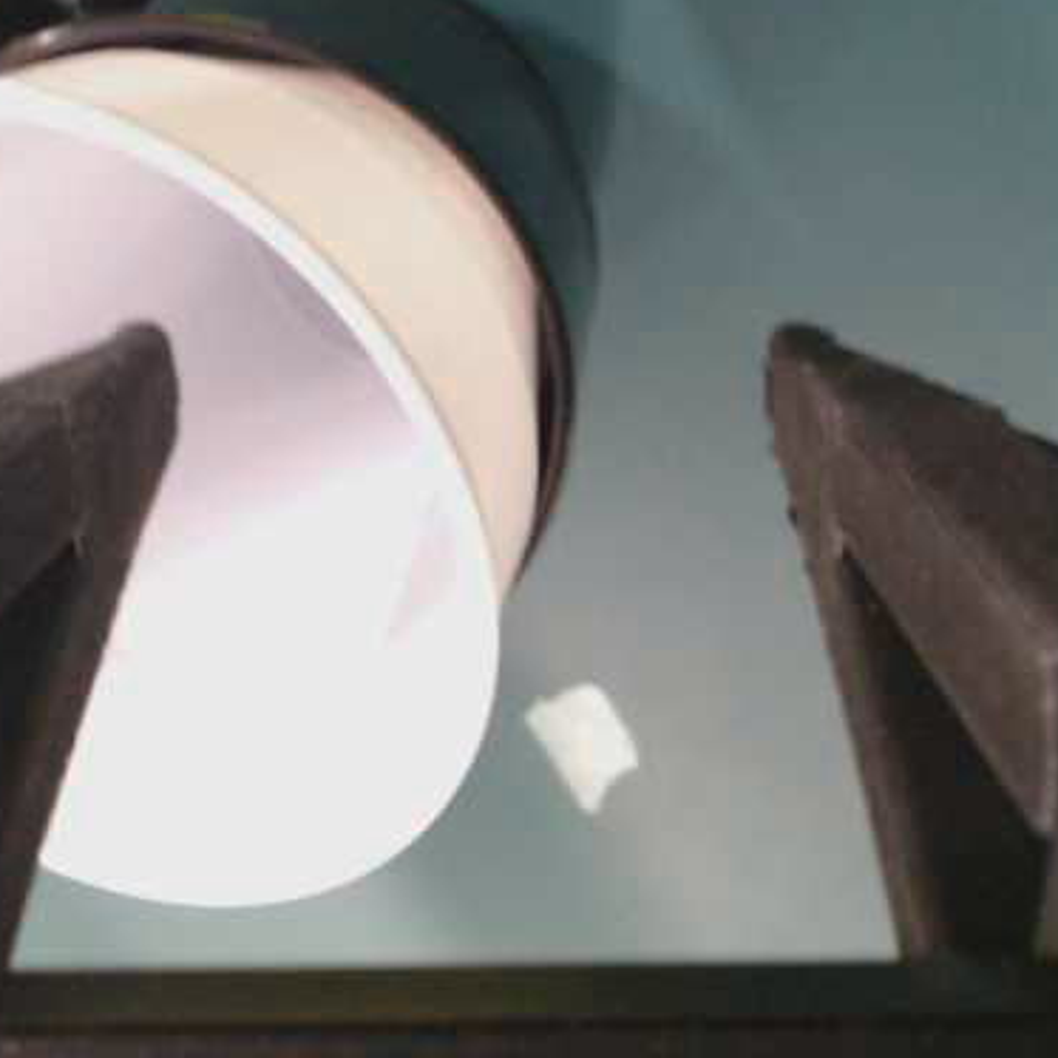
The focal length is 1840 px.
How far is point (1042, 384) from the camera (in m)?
0.242
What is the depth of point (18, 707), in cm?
12.5
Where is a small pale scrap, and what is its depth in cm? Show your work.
Pixel: (577, 724)
Edges: (556, 764), (622, 721)
Size in the image = √((622 - 556)² + (764 - 721)²) = 79 px
Physical size ≈ 1.2 cm
Distance from the camera = focal length × physical size / size in the image = 1840 × 1.2 / 79 = 27.9 cm
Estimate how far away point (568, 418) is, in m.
0.188
